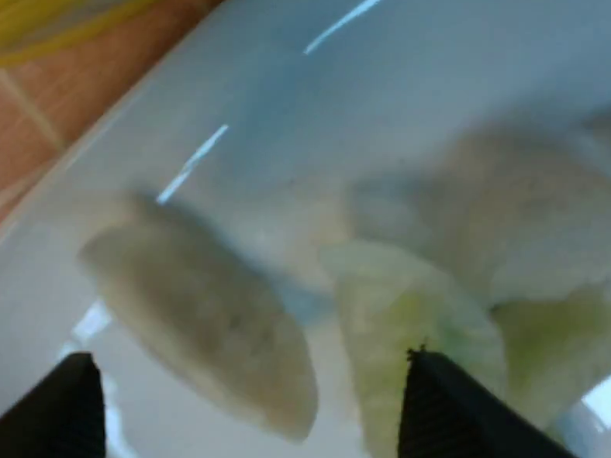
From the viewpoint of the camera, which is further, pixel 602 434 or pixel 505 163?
pixel 602 434

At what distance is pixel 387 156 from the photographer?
153 millimetres

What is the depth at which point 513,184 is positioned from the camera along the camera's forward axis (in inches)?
6.02

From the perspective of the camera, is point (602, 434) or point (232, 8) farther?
point (602, 434)

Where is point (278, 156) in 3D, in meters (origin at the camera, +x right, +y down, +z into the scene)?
(-0.006, -0.016, 0.151)

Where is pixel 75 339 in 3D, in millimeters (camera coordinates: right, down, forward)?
(-53, 26, 158)

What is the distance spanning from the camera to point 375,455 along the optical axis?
0.164m

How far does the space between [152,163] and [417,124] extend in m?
0.057

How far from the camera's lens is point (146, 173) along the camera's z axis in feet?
0.465

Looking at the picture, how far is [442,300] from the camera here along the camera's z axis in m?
0.151

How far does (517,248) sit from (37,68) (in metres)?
0.110

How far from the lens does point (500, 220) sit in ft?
0.490

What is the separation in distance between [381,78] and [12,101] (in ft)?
0.270

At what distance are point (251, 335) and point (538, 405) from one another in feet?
0.206

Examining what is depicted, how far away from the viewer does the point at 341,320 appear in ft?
0.530

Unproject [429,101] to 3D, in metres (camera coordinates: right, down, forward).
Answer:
(0.026, -0.027, 0.150)

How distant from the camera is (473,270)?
0.493ft

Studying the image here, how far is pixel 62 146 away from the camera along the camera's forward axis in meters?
0.158

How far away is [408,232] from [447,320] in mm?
20

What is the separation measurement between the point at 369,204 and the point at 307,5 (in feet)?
0.151

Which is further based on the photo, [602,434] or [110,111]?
[602,434]
